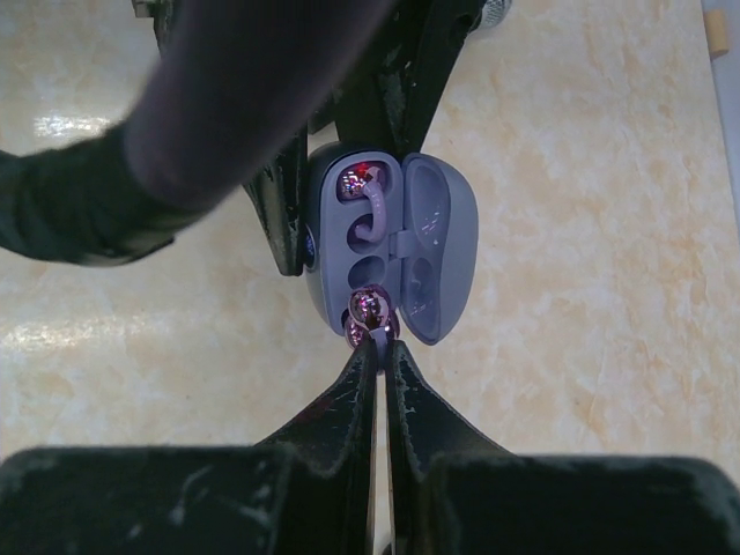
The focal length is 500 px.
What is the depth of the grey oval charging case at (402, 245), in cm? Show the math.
True span ~ 5.0 cm
Edge pixels: (309, 236), (475, 253)
Apparent span = sqrt((475 - 309)**2 + (253 - 236)**2) = 167 px
Depth = focal length * true span / apparent span = 500 * 5.0 / 167 = 15.0 cm
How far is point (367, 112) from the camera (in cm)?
15.8
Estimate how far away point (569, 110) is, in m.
0.496
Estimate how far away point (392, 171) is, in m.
0.144
